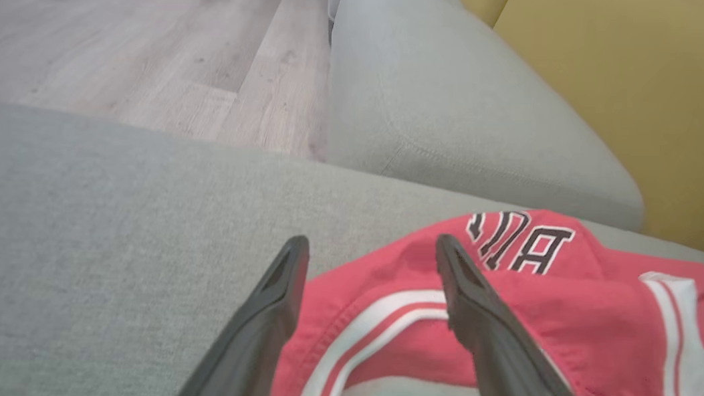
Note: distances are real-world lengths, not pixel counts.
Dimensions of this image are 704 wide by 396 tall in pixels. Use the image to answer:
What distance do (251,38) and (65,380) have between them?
142.6 cm

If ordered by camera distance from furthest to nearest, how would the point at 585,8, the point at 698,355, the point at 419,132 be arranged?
1. the point at 585,8
2. the point at 419,132
3. the point at 698,355

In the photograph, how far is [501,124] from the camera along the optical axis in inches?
20.63

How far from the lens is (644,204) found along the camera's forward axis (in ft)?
1.892

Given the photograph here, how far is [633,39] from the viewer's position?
28.51 inches

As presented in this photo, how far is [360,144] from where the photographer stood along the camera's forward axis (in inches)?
20.04

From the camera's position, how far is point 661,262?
26.2 cm

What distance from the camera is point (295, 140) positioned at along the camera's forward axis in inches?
37.43

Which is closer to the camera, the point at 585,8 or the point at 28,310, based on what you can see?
the point at 28,310

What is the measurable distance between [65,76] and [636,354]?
118.7cm

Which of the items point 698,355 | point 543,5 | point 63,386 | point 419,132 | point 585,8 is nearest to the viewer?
point 63,386

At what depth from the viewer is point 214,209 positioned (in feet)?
0.717

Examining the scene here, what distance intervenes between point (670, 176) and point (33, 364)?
34.50 inches

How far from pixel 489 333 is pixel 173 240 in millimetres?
181

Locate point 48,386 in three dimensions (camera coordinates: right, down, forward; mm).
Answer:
(-122, 75, 126)

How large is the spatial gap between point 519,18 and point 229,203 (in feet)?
4.445

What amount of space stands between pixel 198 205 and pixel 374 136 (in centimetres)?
31.6

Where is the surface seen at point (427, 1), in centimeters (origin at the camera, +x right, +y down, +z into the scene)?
(23.8, -61.9, 104.3)

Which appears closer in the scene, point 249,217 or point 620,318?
point 620,318

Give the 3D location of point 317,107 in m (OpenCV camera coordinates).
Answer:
(-0.113, -0.298, 1.109)

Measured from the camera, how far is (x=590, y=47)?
838 mm

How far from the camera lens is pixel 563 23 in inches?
37.73

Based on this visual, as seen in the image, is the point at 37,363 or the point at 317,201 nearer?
the point at 37,363
